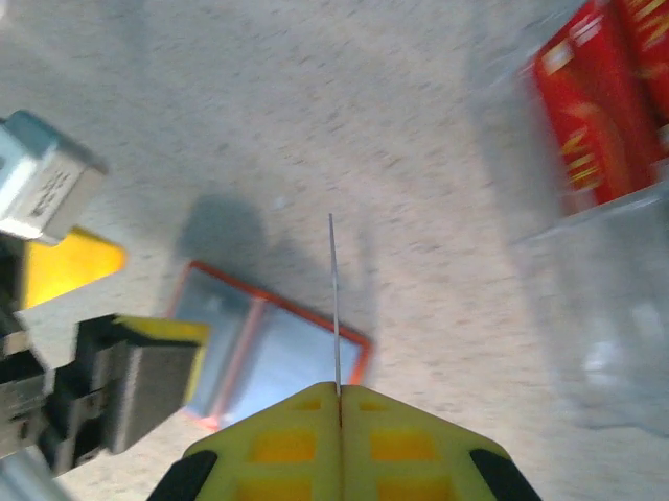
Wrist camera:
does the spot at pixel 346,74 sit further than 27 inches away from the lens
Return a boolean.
False
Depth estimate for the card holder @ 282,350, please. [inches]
10.4
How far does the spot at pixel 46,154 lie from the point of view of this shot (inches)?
5.9
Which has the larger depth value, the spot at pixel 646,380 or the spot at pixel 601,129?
spot at pixel 646,380
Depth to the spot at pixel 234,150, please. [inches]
11.8
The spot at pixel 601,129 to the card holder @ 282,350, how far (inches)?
8.3
